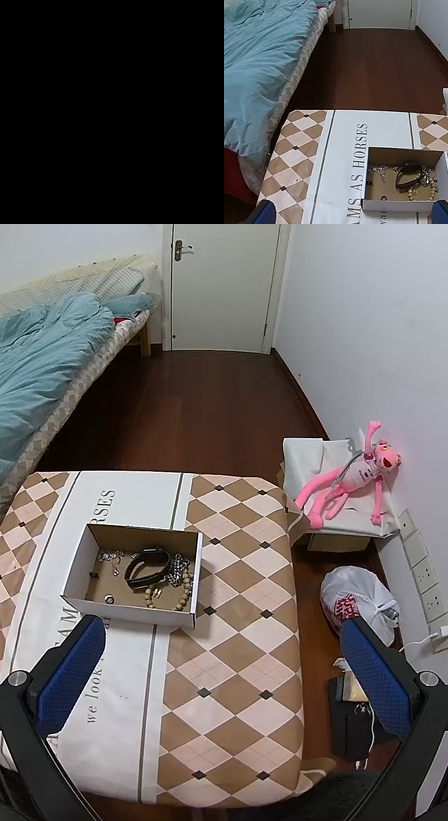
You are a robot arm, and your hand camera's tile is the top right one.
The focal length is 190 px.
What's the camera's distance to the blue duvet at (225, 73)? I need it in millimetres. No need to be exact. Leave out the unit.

526

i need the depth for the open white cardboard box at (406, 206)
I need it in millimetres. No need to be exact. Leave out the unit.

315

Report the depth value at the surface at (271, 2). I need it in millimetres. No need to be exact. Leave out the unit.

1533

